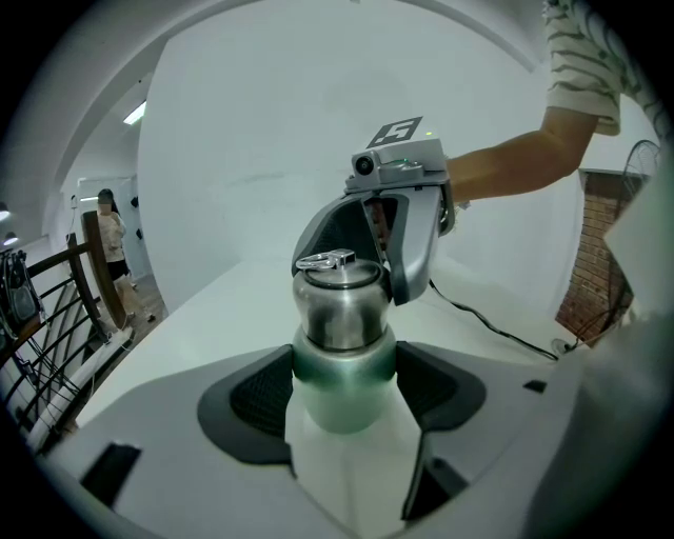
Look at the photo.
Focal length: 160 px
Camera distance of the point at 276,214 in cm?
49.6 centimeters
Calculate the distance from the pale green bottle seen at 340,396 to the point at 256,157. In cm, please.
62.1 centimeters
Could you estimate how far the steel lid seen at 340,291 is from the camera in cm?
6.9 centimeters
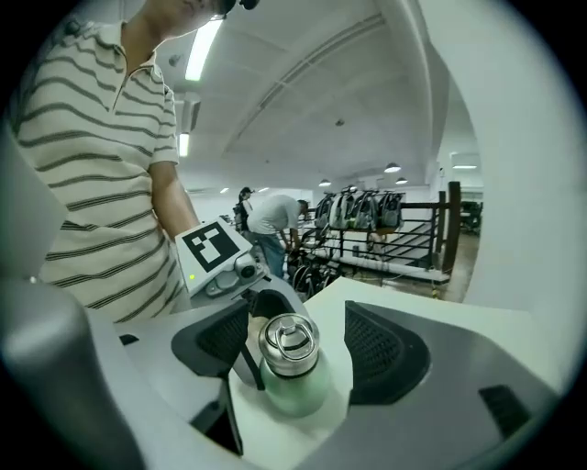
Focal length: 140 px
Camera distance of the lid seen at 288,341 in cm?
9.5 centimeters
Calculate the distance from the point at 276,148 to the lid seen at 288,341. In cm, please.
557.2 centimeters
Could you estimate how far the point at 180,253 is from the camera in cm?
12.6 centimeters
